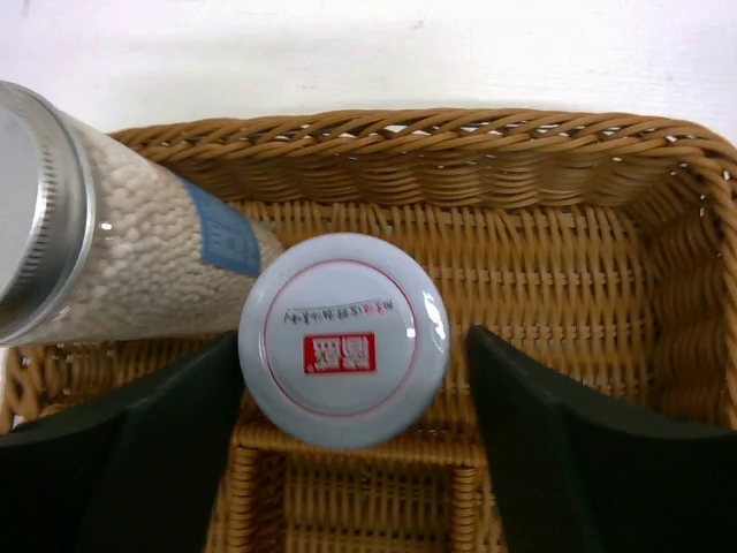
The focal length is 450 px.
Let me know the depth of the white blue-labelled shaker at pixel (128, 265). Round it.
11 cm

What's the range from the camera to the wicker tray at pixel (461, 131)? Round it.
18 cm

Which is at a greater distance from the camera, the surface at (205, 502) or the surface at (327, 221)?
the surface at (327, 221)

